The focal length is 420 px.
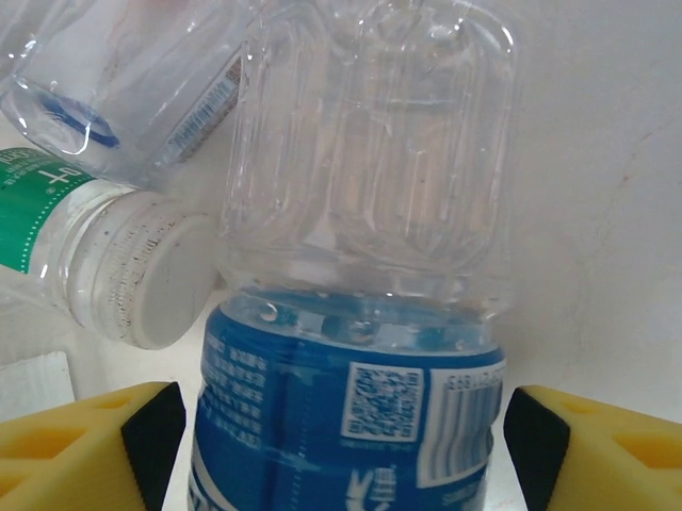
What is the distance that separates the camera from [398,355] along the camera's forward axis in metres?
0.07

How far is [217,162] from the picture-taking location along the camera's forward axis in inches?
5.40

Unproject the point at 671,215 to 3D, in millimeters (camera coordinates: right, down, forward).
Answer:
(88, -11, 110)

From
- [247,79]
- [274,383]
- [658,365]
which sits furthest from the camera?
[247,79]

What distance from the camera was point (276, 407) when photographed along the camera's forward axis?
0.209 ft

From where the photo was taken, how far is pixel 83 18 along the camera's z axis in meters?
0.15

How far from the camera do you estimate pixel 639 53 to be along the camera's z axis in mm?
112

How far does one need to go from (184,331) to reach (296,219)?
46 mm

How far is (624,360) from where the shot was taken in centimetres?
11.2

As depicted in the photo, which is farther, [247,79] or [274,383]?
[247,79]

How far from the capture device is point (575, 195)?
0.12 metres

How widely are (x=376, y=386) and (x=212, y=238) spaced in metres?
0.07

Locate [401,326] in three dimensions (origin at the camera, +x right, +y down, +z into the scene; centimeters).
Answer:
(1.0, 1.2, 6.9)

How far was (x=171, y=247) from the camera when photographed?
3.89 inches

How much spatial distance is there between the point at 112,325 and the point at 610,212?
132 millimetres

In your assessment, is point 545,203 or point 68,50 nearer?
point 545,203

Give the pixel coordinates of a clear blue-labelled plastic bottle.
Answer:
(352, 415)

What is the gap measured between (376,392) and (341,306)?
0.053ft
